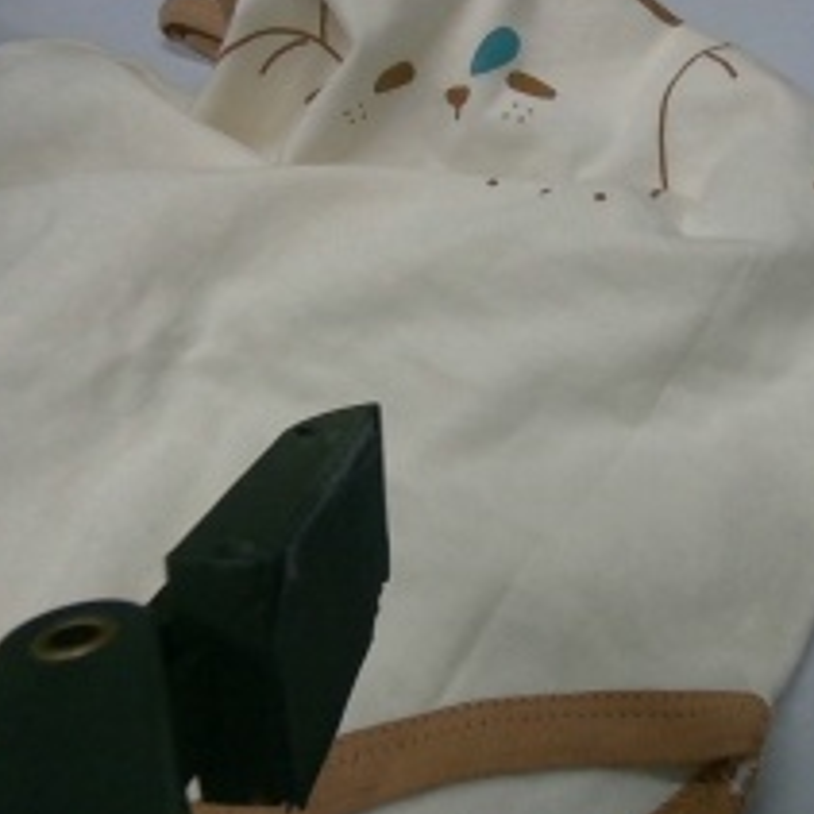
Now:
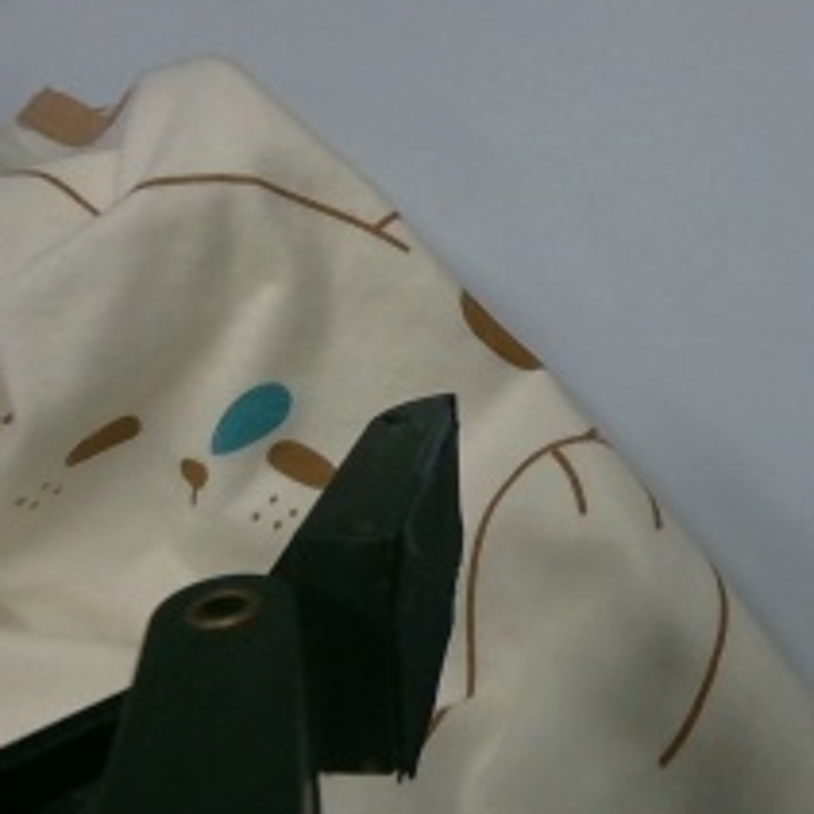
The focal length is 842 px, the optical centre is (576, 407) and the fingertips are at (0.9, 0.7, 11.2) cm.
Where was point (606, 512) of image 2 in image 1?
[750, 76]
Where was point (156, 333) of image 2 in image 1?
out of view
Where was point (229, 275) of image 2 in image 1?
out of view
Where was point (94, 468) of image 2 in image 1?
[386, 101]
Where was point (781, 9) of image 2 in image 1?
out of view
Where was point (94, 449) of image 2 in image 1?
[387, 85]
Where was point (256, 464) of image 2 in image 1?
[501, 84]
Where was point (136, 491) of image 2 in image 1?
[411, 124]
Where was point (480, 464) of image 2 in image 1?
[649, 77]
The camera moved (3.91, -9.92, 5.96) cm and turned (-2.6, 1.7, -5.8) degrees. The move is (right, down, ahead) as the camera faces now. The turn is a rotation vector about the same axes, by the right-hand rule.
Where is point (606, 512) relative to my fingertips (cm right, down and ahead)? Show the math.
Match in image 1: (750, 76)
Lens distortion: small
With the camera's turn undone = (750, 76) rotated by (2.6, -1.7, 5.8) degrees = (762, 52)
Shift in y = 52 - 512 = -460 px
Pixels from centre = 52 - 407 = -355 px
Depth = (focal length × move down - pixels from centre × move ahead) / shift = (842 × (-9.92) - (-355) × 5.96) / (-460) = (-8352.64 - (-2115.8)) / (-460) = -6236.84 / (-460) = 13.6 cm
Right of the camera = (x - centre x) × depth / focal length = (606 - 576) × 13.6 / 842 = 0.5 cm
Down from the camera = (y - centre y) × depth / focal length = (512 - 407) × 13.6 / 842 = 1.7 cm
Offset = (right, down, depth) - fingertips = (0.5, 1.7, 13.6) - (0.9, 0.7, 11.2) = (-0.4, 1.0, 2.4) cm
Would closing now pinch that exact spot? no
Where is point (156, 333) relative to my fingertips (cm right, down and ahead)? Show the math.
Match in image 1: out of view, so can't triangulate
Estimated depth ≈ 13.8 cm
Right of the camera = (x - centre x) × depth / focal length = (156 - 576) × 13.8 / 842 = -6.9 cm
Down from the camera = (y - centre y) × depth / focal length = (333 - 407) × 13.8 / 842 = -1.2 cm
Offset = (right, down, depth) - fingertips = (-6.9, -1.2, 13.8) - (0.9, 0.7, 11.2) = (-7.8, -1.9, 2.6) cm
Would closing now pinch that exact spot? no
